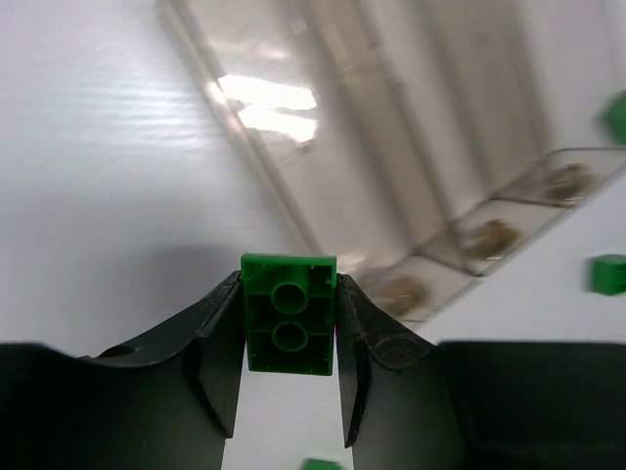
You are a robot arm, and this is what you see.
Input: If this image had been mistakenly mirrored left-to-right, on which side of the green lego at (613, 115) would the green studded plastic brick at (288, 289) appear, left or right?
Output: Right
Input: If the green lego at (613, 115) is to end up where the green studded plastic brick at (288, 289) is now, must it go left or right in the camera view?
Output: Left
